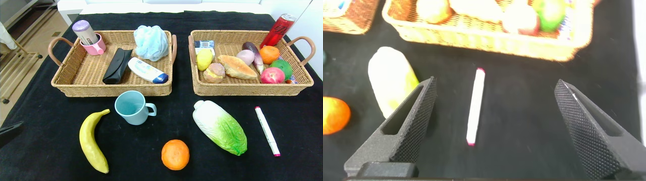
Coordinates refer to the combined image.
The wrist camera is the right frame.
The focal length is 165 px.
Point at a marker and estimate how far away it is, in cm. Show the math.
Position in the image: (476, 105)
Endpoints: (469, 145), (481, 68)
Apparent span = √((481 - 469)² + (145 - 68)²) = 78 px
Real span ≈ 16.0 cm
Depth = focal length × real span / apparent span = 165 × 16.0 / 78 = 33.8 cm
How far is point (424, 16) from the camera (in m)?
0.35
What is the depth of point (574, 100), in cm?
9.9
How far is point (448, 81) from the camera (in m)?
0.35
